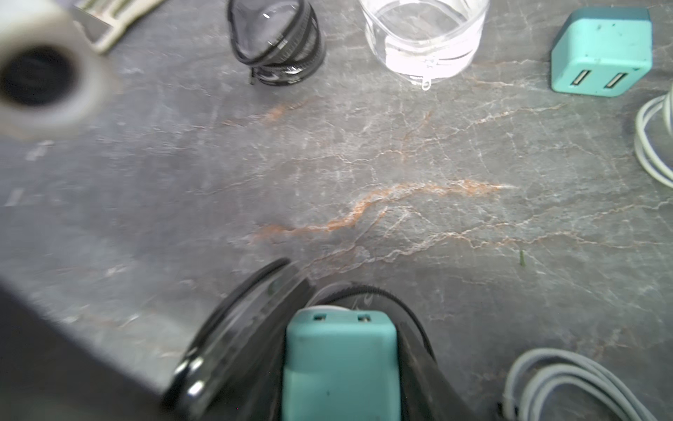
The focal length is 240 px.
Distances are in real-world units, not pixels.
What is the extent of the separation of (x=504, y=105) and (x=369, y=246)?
137mm

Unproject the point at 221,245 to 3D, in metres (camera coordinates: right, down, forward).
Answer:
(-0.086, 0.028, 0.174)

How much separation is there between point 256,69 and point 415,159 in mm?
164

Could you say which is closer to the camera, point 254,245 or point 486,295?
point 486,295

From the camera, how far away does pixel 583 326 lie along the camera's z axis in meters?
0.120

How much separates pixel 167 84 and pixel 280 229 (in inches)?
8.45

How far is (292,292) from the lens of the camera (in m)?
0.090

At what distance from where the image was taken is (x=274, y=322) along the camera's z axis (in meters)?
0.081

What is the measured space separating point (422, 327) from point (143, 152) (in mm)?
272

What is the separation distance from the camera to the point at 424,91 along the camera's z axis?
7.42 inches

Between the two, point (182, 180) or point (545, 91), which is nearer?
point (545, 91)

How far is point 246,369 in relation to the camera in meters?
0.068

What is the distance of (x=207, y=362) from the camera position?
0.068 metres

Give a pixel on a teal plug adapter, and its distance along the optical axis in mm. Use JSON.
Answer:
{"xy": [340, 364], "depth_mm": 77}

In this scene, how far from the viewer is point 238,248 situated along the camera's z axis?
0.559ft

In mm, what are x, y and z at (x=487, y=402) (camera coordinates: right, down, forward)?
(74, 92, 117)

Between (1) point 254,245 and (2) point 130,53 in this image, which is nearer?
(1) point 254,245

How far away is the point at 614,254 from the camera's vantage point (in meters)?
0.128
